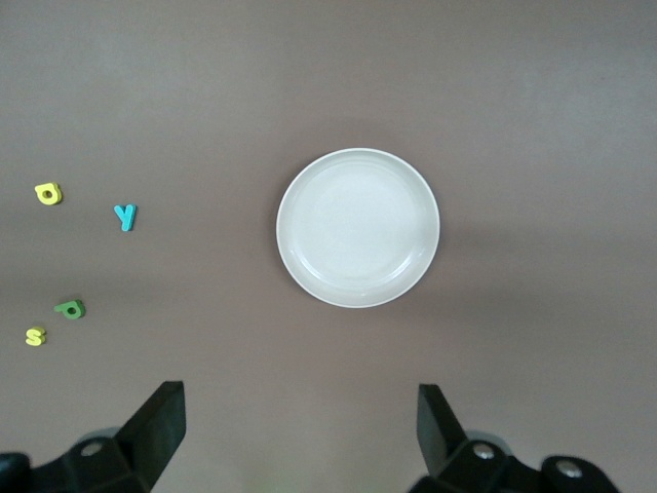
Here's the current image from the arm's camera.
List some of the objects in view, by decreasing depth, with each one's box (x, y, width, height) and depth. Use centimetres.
yellow plastic letter: [26, 327, 20, 20]; 52.6 cm
white plate: [277, 148, 162, 160]; 50.0 cm
yellow plastic letter: [35, 182, 28, 23]; 48.7 cm

